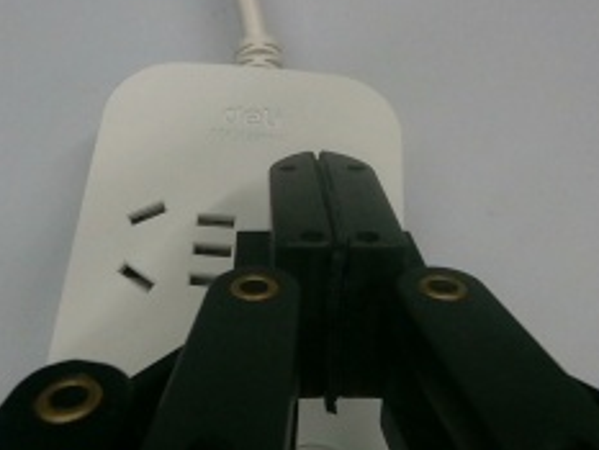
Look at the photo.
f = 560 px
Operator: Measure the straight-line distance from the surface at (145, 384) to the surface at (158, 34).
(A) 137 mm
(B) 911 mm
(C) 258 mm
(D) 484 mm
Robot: A
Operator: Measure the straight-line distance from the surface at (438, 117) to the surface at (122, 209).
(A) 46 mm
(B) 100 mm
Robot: B
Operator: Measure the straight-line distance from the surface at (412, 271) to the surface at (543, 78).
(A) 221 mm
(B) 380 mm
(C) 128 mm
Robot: C
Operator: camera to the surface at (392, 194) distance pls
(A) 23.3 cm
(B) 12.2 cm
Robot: B
